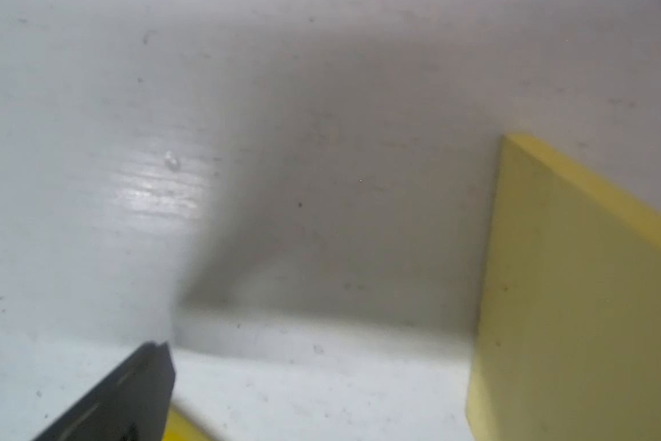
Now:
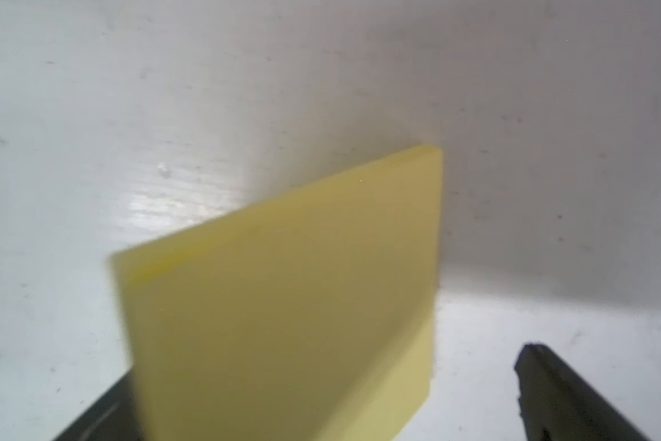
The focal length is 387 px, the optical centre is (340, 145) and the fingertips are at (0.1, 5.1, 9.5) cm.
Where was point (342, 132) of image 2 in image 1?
[403, 117]
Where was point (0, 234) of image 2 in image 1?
out of view
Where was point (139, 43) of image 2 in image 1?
out of view
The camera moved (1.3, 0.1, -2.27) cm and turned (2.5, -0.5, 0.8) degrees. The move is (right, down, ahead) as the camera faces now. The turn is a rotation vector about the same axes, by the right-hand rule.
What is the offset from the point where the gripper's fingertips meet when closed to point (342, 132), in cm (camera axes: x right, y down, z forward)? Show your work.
In image 1: (403, 117)
Lens distortion: small
With the camera's turn undone = (403, 117) rotated by (-2.5, 0.5, -0.8) degrees = (406, 133)
Parallax in x = 406 - 342 = 64 px
Pixels from centre = 406 - 340 = 66 px
Depth = (focal length * move right - pixels from centre * move ahead) / parallax = (387 * 1.3 - 66 * (-2.27)) / 64 = (503.1 - (-149.82)) / 64 = 652.92 / 64 = 10.2 cm
Right of the camera = (x - centre x) * depth / focal length = (342 - 340) * 10.2 / 387 = 0.1 cm
Down from the camera = (y - centre y) * depth / focal length = (132 - 145) * 10.2 / 387 = -0.3 cm
Offset = (right, down, depth) - fingertips = (0.1, -0.3, 10.2) - (0.1, 5.1, 9.5) = (0.0, -5.4, 0.7) cm
Between the fingers? no
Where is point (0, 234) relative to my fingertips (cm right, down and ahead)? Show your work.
In image 1: out of view, so can't triangulate
Estimated depth ≈ 11.6 cm
Right of the camera ≈ -10.3 cm
Down from the camera ≈ 2.5 cm
Offset = (right, down, depth) - fingertips = (-10.3, 2.5, 11.6) - (0.1, 5.1, 9.5) = (-10.4, -2.6, 2.1) cm
Between the fingers? no
